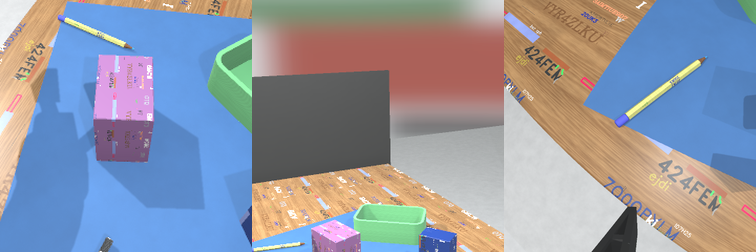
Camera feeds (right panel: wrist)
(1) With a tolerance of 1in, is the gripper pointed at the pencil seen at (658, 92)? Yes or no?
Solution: no
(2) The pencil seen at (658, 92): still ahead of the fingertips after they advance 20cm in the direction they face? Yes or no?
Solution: no
